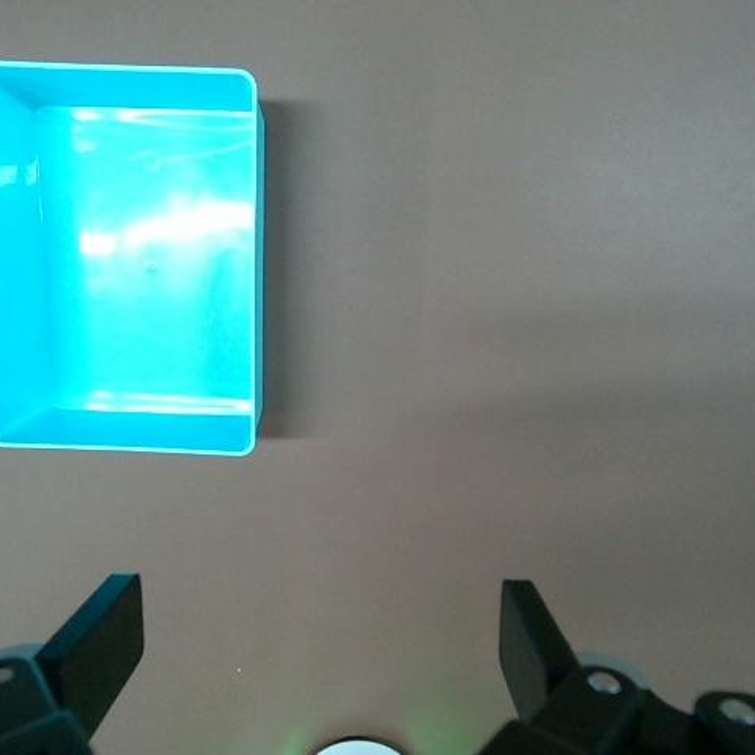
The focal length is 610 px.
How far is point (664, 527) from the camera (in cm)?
66.5
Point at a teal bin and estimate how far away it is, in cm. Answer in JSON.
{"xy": [115, 176], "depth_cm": 59.1}
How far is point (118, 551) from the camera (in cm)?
66.8
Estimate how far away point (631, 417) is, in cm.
64.1
